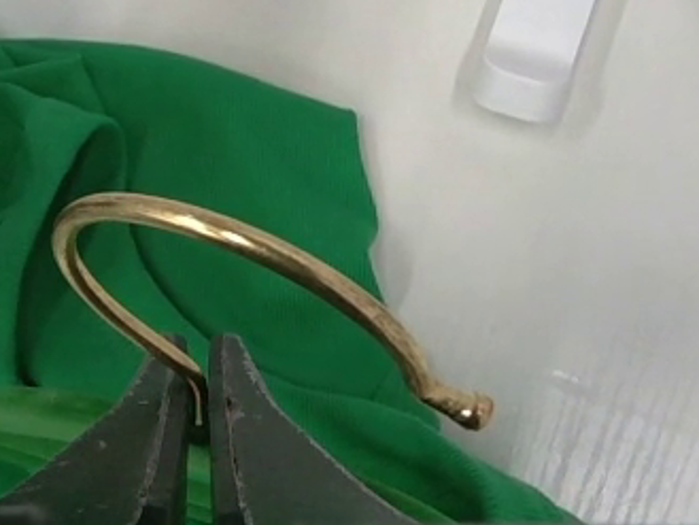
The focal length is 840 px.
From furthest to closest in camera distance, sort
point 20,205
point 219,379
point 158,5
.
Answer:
point 158,5
point 20,205
point 219,379

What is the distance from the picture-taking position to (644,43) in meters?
0.303

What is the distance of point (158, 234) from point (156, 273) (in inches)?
0.52

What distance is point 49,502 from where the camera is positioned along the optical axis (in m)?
0.074

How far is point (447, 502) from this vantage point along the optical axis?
257mm

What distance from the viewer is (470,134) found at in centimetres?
30.1

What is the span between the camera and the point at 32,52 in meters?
0.304

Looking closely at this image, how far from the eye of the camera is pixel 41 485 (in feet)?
0.261

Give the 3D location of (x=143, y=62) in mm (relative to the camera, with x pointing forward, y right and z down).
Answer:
(300, -76, -74)

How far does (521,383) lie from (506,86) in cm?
9.8

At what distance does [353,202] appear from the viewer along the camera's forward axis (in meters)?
0.290

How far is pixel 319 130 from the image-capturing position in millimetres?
295

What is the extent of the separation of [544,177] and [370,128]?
6.2cm

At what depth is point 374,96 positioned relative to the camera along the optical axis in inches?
11.99

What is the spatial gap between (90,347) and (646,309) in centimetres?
18.2

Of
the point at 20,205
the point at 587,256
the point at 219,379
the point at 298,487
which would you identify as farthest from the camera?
the point at 587,256

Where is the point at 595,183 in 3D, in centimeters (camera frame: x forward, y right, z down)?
(29.6, 8.2, -2.7)

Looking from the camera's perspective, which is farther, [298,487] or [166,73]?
[166,73]

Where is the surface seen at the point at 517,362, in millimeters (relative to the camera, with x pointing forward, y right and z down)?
(288, 54, 33)

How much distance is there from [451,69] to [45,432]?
7.36 inches

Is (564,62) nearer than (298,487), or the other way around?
(298,487)

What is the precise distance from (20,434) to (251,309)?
0.084 meters
